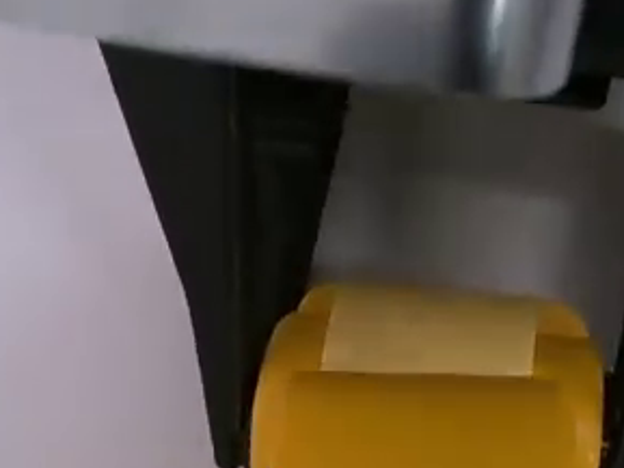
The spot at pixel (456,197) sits 17.3 cm from the camera.
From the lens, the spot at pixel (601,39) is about 10.1 cm away.
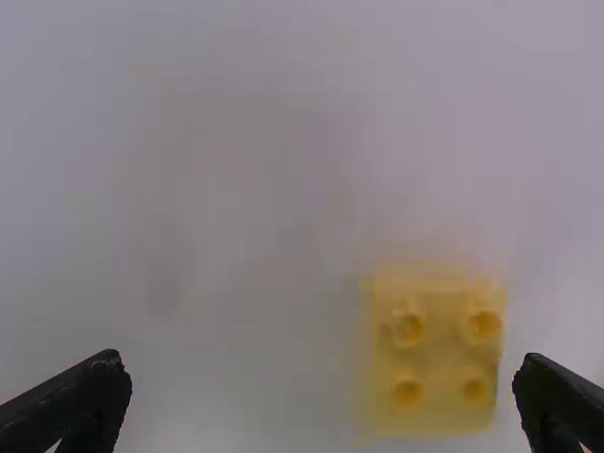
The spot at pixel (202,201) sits 10.8 cm from the camera.
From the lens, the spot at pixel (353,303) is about 11.3 cm away.
